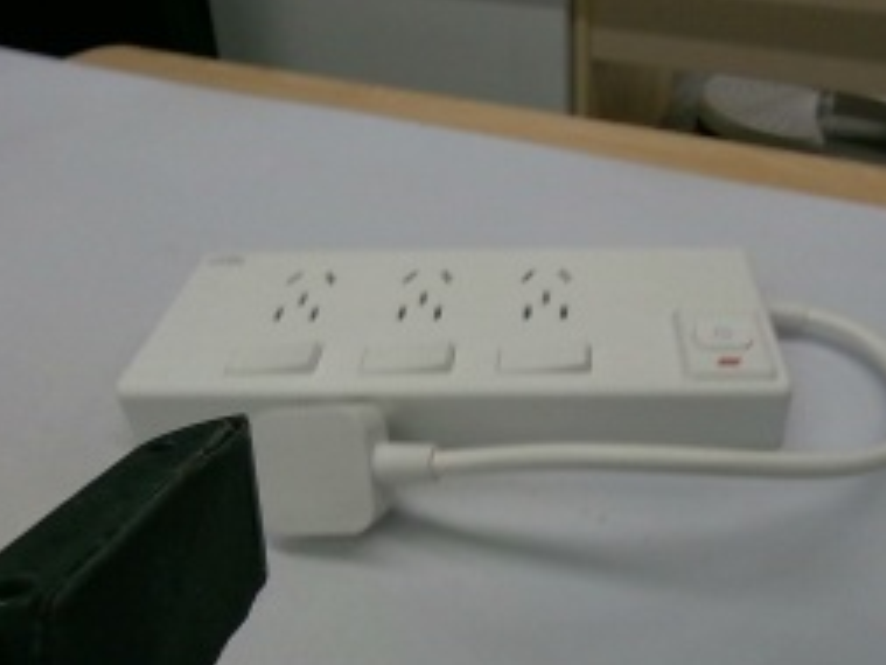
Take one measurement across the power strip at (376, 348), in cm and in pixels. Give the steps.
Real size ~ 20.9 cm
Edge pixels: (145, 348), (775, 348)
Size in the image = 775 - 145 = 630 px
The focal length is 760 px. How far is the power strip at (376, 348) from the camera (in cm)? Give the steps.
Depth = focal length * real size / size in the image = 760 * 20.9 / 630 = 25.2 cm
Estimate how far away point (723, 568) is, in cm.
21.0
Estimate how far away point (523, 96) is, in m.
1.551
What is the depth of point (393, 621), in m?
0.200
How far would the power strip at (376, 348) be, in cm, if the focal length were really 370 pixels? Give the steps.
Depth = focal length * real size / size in the image = 370 * 20.9 / 630 = 12.3 cm
